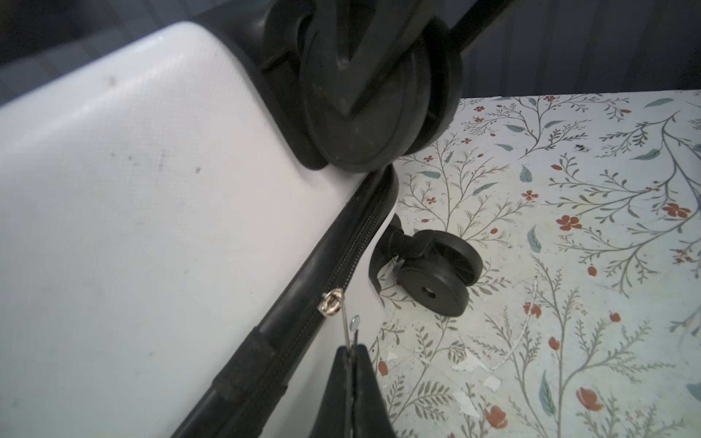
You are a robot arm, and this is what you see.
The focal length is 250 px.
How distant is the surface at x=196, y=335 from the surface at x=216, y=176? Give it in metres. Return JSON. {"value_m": 0.05}
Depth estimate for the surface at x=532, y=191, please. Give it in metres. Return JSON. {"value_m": 0.27}
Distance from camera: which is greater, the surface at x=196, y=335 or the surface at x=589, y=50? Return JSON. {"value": "surface at x=589, y=50"}
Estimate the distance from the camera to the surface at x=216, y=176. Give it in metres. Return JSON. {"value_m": 0.09}
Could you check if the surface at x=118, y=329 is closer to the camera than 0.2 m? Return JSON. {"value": true}
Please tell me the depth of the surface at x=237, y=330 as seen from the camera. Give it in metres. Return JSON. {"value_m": 0.10}
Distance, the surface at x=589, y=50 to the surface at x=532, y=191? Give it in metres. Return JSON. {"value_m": 0.29}
